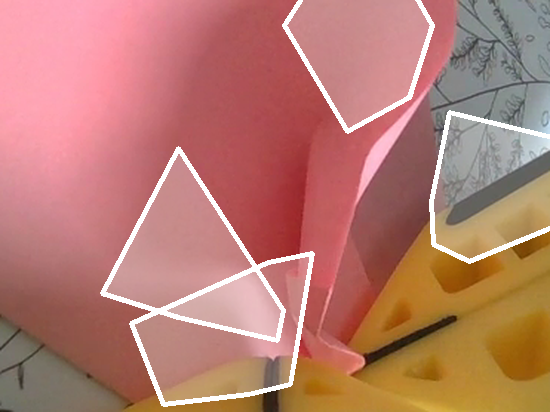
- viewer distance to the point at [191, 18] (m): 0.086
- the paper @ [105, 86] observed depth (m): 0.078
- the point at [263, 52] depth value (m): 0.094
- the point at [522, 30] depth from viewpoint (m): 0.177
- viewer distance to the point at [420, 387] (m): 0.087
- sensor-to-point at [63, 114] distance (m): 0.075
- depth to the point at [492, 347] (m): 0.088
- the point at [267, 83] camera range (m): 0.095
